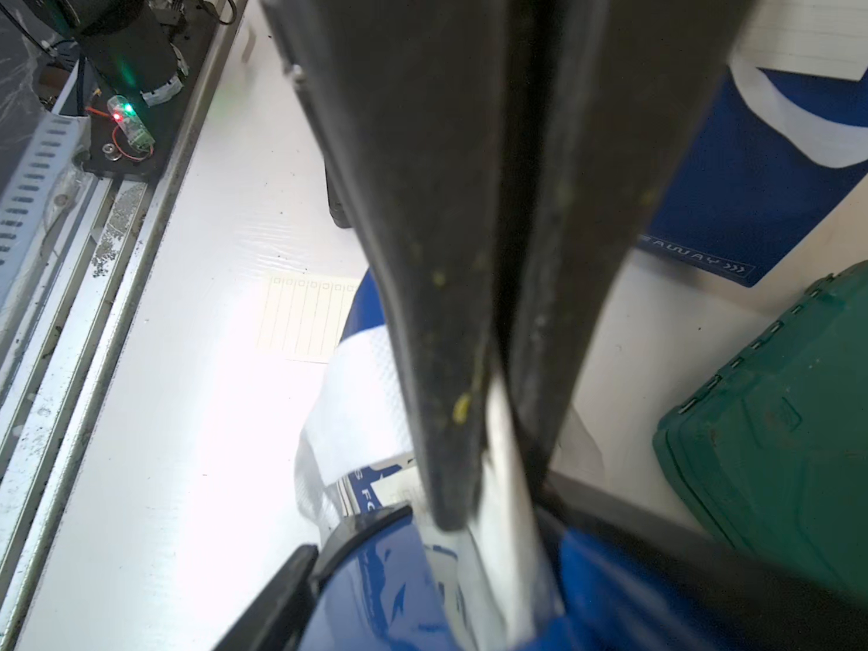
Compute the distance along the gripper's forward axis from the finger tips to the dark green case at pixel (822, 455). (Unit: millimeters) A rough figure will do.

approx. 131 mm

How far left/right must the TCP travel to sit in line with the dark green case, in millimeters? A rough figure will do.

right by 241 mm

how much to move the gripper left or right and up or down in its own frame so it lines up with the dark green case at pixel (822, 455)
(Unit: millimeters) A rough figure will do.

right by 241 mm, down by 81 mm

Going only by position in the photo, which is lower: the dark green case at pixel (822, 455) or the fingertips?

the fingertips

